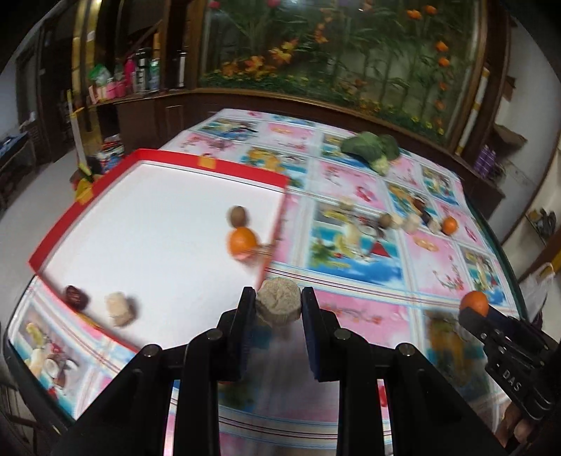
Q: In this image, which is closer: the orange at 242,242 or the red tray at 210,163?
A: The orange.
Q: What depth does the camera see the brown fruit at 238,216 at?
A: 0.230 metres.
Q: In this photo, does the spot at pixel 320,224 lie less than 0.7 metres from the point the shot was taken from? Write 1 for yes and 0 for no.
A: 1
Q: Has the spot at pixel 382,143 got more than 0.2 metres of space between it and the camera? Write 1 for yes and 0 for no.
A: 1
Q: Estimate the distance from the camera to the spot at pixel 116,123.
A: 1.323 metres.
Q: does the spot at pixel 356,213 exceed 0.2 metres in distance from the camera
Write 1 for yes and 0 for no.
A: 1
